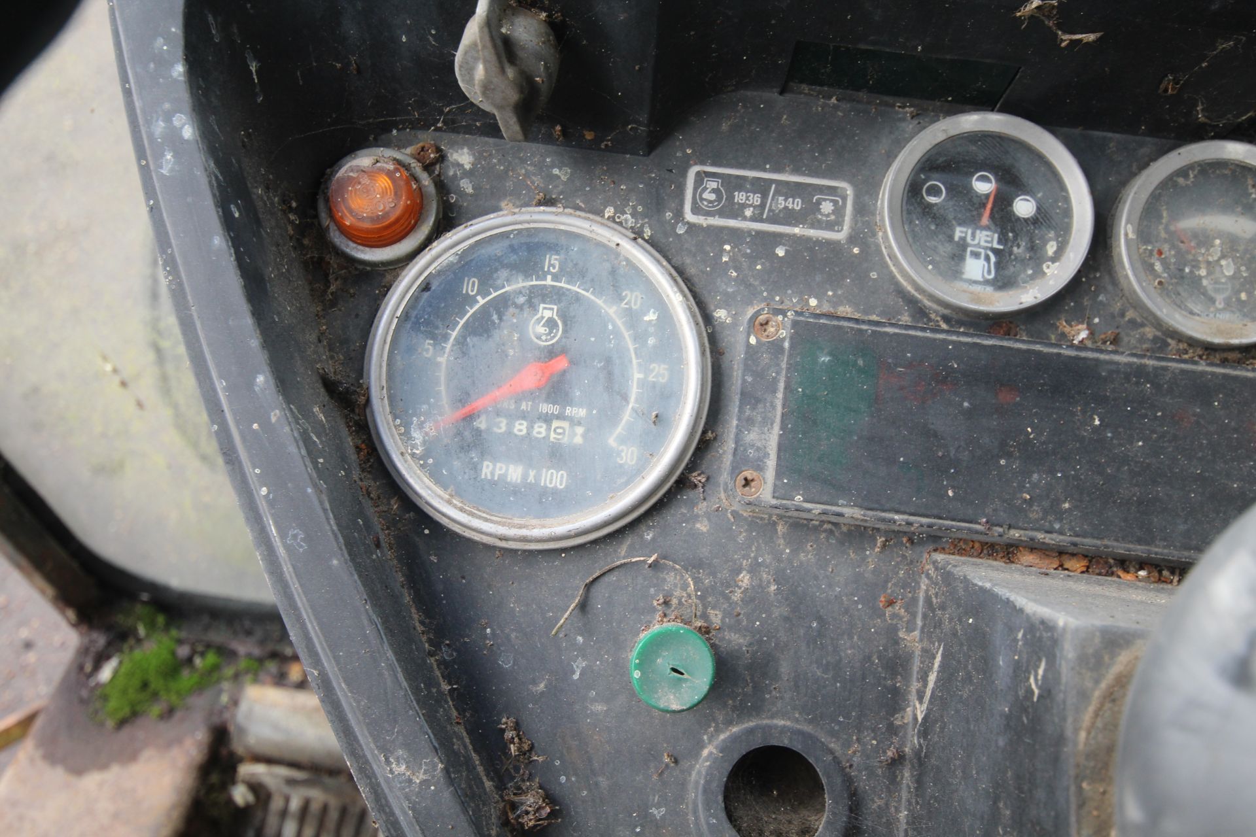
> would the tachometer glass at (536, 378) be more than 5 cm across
yes
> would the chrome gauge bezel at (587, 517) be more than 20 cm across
no
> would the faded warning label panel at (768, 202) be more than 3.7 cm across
no
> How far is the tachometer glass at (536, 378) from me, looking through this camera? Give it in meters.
0.309 m
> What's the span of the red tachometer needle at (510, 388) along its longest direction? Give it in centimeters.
4.1 cm
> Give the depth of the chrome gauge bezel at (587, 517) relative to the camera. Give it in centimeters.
30.4 cm
